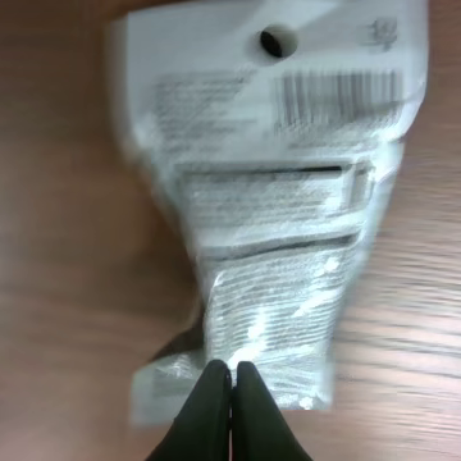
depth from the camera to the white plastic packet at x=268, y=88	12 cm.
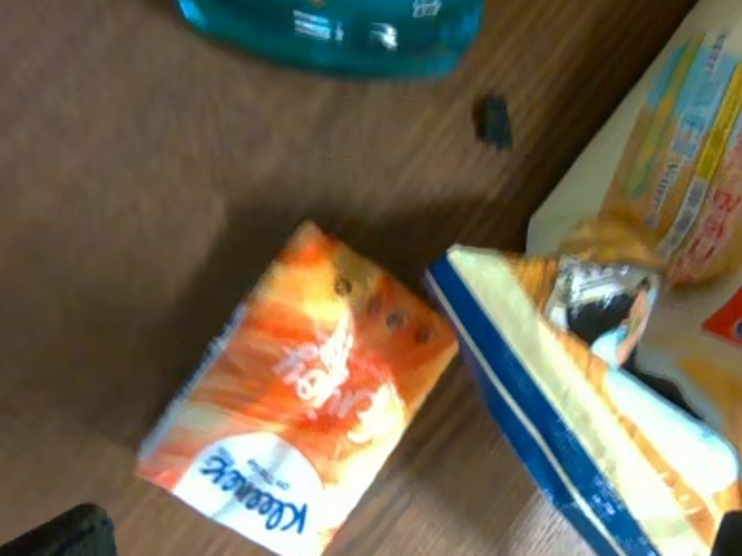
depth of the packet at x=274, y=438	14 cm.
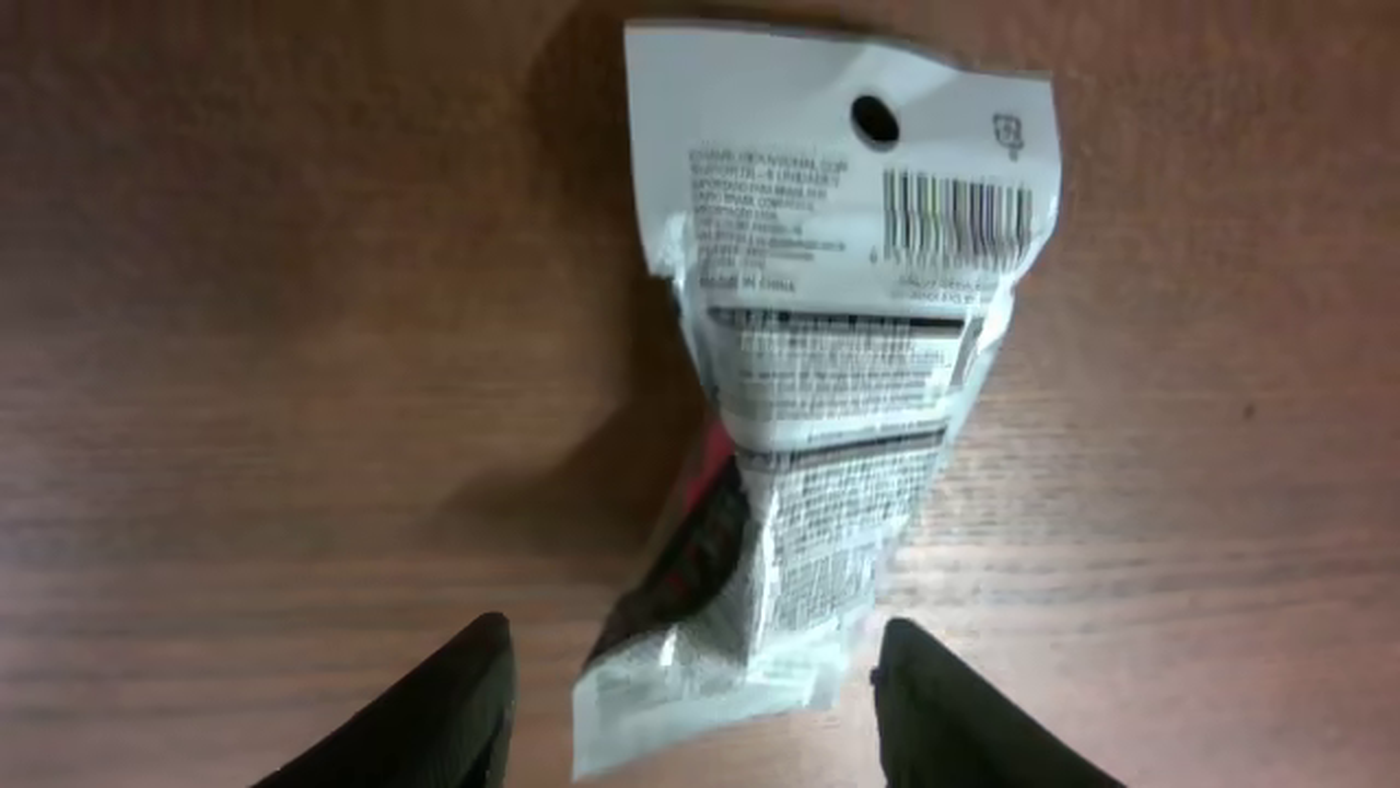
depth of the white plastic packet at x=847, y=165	10 cm.
